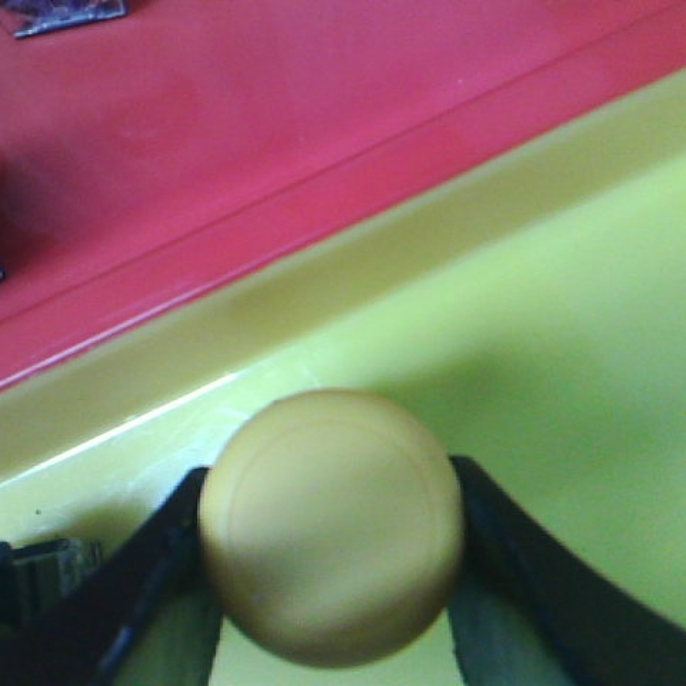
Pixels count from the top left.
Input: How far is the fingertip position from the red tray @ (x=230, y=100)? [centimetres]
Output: 12.2 centimetres
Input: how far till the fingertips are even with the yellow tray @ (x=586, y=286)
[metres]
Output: 0.072 metres
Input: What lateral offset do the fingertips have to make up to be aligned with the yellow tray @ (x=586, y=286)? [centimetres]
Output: right 6.2 centimetres
